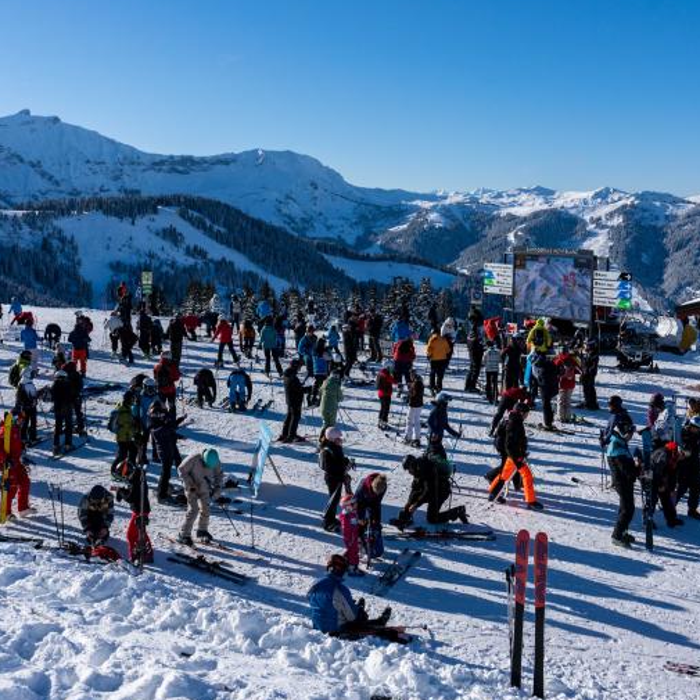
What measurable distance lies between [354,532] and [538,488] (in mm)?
4816

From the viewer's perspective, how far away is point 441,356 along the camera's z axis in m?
19.4

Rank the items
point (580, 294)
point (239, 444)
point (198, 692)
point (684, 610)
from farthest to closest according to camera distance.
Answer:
point (580, 294), point (239, 444), point (684, 610), point (198, 692)

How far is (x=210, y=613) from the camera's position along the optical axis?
7866mm

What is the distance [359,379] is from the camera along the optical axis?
22003 mm

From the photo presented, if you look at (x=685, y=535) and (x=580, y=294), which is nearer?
(x=685, y=535)

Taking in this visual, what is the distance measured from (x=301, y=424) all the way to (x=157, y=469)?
4.33m

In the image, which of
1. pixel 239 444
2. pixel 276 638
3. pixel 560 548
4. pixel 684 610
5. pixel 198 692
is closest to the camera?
pixel 198 692

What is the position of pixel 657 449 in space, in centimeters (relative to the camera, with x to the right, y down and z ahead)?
(447, 145, 1110)

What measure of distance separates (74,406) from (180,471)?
6045 millimetres

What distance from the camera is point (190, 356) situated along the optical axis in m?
24.4

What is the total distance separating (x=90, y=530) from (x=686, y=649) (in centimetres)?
710

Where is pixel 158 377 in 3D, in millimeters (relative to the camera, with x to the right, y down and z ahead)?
(-3778, 548, 14748)

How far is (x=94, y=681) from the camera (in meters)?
6.29

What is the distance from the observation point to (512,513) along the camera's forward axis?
1179 centimetres

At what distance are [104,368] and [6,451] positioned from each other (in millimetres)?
11812

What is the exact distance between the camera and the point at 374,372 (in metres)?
23.3

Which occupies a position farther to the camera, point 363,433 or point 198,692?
point 363,433

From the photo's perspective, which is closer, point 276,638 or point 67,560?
point 276,638

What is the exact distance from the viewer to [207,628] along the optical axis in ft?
25.0

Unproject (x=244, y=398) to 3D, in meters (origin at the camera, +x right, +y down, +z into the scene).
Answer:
(-2.51, 1.16, 17.88)

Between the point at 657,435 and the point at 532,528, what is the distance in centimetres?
301

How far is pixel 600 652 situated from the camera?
7840 mm
